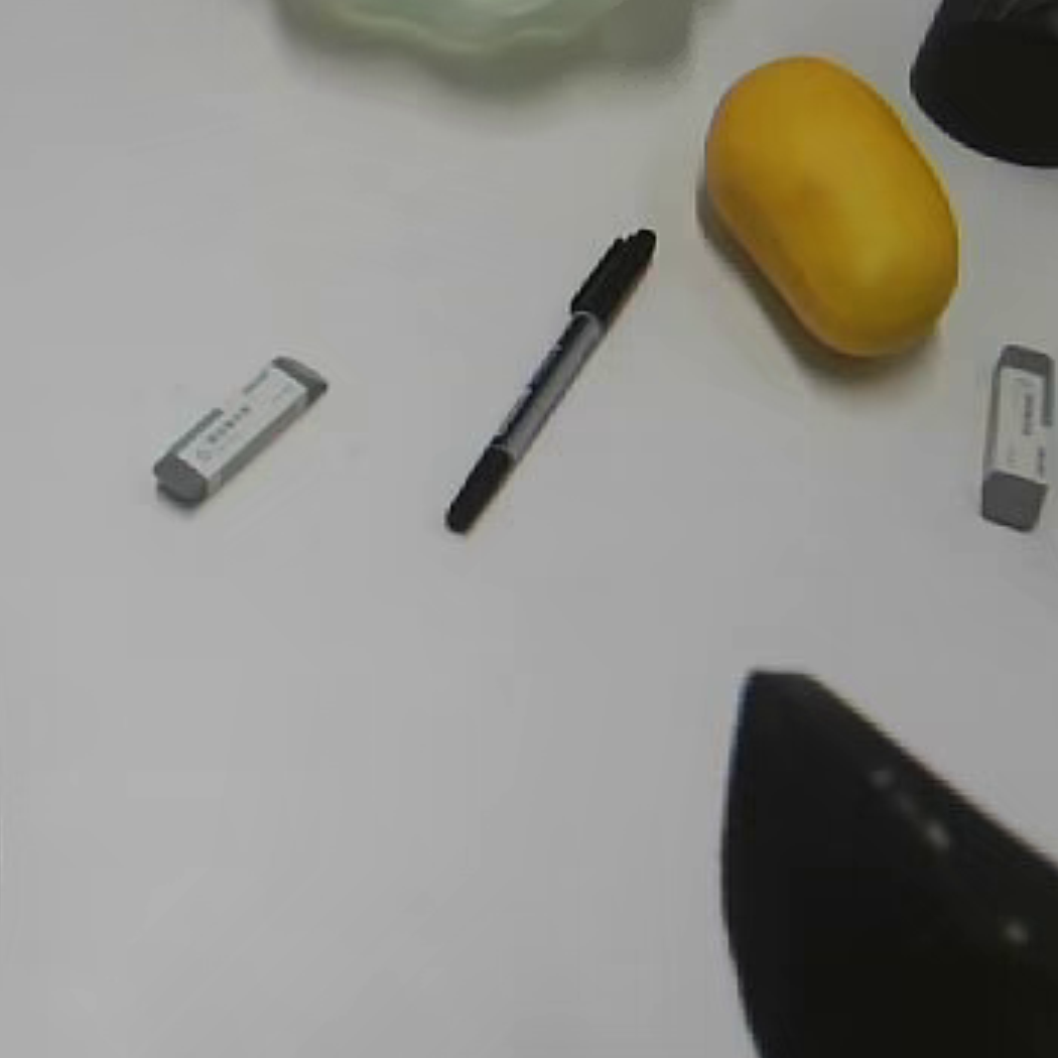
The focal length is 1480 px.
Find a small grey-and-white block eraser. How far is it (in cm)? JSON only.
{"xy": [255, 415], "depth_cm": 43.2}
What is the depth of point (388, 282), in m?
0.485
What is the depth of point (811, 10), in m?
0.600
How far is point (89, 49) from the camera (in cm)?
55.6
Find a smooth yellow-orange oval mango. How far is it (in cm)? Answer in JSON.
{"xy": [820, 182], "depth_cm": 45.9}
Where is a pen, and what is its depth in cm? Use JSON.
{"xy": [627, 258], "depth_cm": 48.5}
